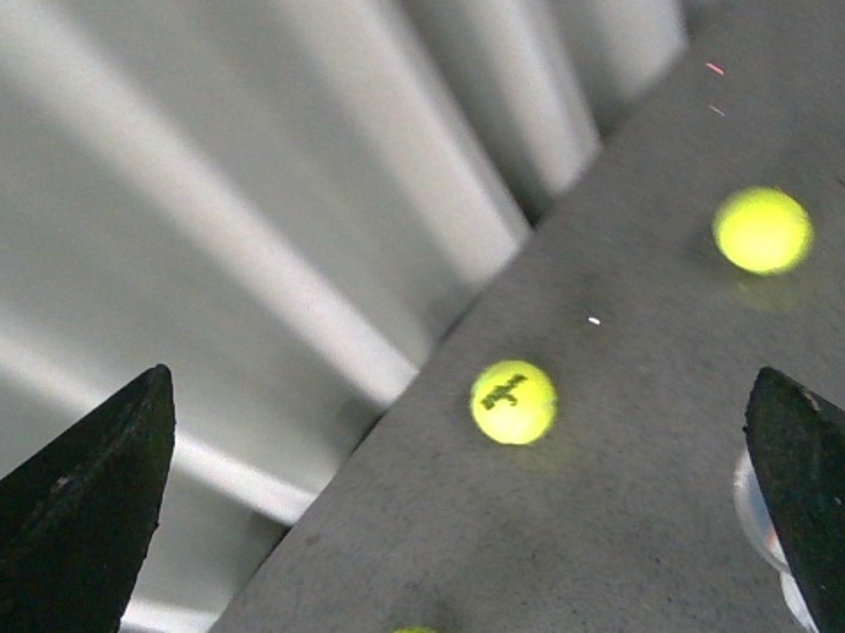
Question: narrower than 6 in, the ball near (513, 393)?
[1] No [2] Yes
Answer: 2

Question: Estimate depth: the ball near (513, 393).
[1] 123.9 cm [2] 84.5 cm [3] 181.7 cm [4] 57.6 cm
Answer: 4

